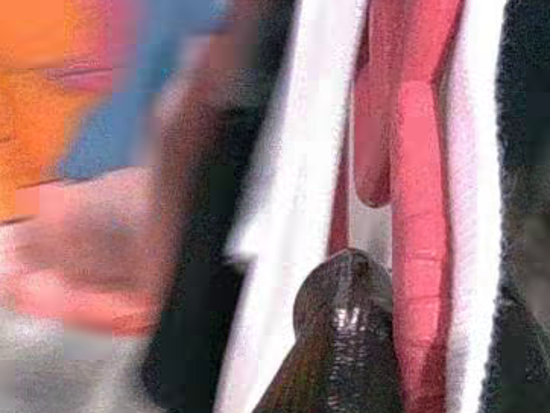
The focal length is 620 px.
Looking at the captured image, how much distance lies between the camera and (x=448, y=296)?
0.207ft

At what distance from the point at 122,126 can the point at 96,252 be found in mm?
108

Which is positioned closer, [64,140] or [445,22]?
[445,22]

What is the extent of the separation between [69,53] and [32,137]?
0.059 m

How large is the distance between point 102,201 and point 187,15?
5.90 inches

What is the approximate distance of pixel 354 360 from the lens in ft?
0.199

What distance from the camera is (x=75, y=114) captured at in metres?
0.428

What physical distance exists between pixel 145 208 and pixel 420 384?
46.3cm

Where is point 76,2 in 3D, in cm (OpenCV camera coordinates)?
(-11.7, -12.1, 39.0)

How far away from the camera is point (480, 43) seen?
0.064m

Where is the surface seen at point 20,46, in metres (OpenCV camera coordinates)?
(-0.147, -0.093, 0.385)

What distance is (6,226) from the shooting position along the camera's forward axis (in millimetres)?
434

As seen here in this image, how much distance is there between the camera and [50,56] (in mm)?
398

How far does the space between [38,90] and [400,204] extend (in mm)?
379

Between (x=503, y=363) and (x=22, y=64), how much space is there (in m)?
0.387

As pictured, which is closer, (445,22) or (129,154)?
(445,22)

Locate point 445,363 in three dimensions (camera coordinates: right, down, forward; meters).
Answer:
(0.018, 0.016, 0.061)

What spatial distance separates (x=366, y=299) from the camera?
66mm

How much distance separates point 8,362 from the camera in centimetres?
88.9

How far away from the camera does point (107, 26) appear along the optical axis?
408 millimetres
